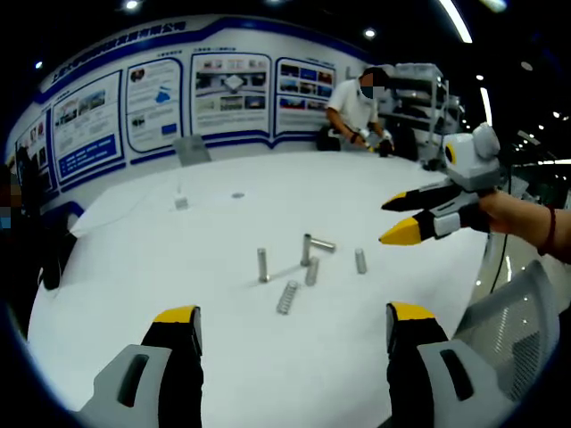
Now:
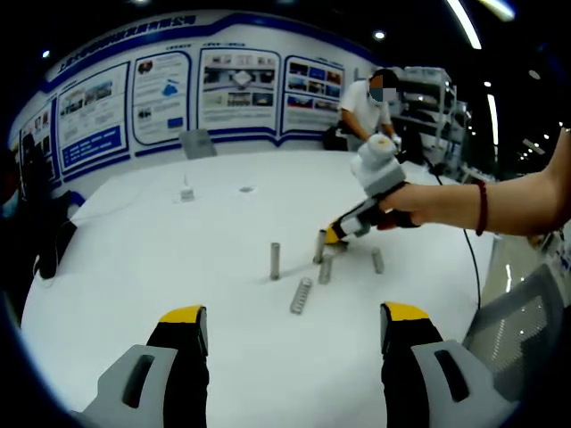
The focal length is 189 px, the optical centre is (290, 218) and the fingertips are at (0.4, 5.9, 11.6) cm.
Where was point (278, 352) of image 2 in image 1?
[267, 350]
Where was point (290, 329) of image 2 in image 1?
[278, 330]
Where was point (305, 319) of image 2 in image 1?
[293, 319]
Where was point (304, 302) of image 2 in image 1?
[290, 302]
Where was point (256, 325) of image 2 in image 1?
[246, 326]
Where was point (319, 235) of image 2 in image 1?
[304, 239]
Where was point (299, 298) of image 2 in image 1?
[285, 299]
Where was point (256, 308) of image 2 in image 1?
[246, 310]
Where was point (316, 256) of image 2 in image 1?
[303, 259]
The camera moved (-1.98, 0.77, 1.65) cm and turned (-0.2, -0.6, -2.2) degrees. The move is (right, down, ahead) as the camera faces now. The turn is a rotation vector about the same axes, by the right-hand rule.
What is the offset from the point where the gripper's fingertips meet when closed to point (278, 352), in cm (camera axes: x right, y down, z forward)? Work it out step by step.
Same point in image 1: (267, 350)
Lens distortion: too large to triangulate
Depth ~ 16.4 cm
Right of the camera ~ -1.2 cm
Down from the camera ~ 14.3 cm
Offset = (right, down, depth) - fingertips = (-1.2, 14.3, 16.4) - (0.4, 5.9, 11.6) = (-1.6, 8.4, 4.8) cm
Would the fingertips close on that exact spot? no
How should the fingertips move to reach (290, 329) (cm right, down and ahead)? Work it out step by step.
Same point in image 1: (278, 330)
Lens distortion: too large to triangulate
Depth ~ 19.1 cm
Right of the camera ~ 0.0 cm
Down from the camera ~ 12.8 cm
Offset = (right, down, depth) - fingertips = (0.0, 12.8, 19.1) - (0.4, 5.9, 11.6) = (-0.4, 6.9, 7.5) cm
Would the fingertips close on that exact spot? no
